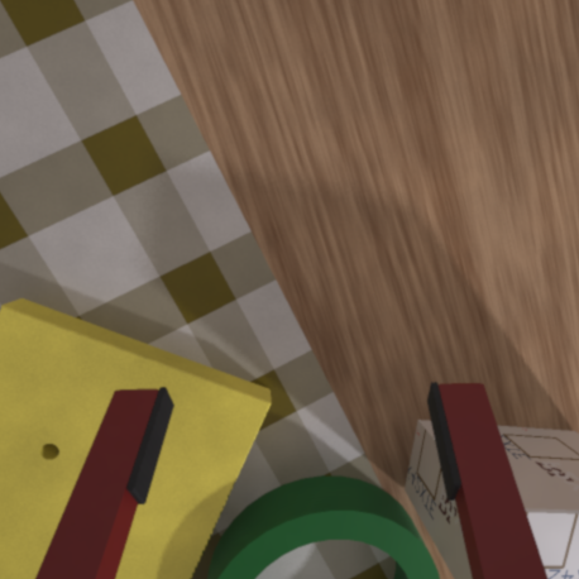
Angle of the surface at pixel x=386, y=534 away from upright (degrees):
90
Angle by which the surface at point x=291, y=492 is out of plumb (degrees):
0
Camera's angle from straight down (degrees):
10
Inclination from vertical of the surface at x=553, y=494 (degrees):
0
